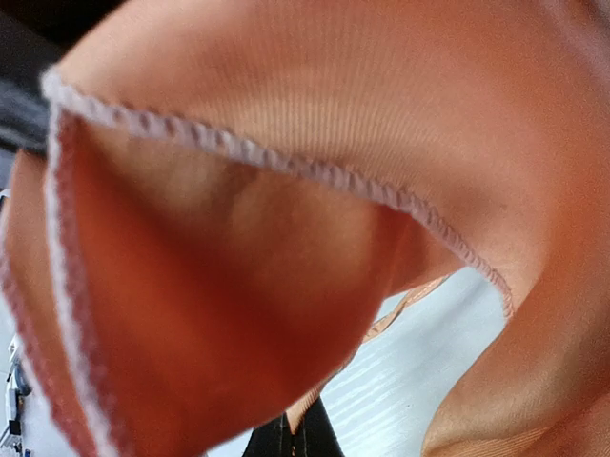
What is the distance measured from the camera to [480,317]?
0.139 m

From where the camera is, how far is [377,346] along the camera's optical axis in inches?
6.41

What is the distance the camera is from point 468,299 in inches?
5.74

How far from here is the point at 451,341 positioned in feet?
0.467

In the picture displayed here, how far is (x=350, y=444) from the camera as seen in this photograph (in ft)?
0.477

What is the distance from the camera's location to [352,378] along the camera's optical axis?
0.162 meters

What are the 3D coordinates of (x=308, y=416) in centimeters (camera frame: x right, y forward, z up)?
(0.2, 7.2, -4.6)

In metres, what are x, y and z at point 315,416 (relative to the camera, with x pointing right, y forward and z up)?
(0.004, 0.071, -0.046)

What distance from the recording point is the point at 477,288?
0.145 meters

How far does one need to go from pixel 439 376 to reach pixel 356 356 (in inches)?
1.84

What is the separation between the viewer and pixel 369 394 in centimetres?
15.3

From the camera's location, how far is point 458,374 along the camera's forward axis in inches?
5.24

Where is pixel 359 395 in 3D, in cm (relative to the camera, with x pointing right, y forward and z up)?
(3.2, 15.6, -8.8)
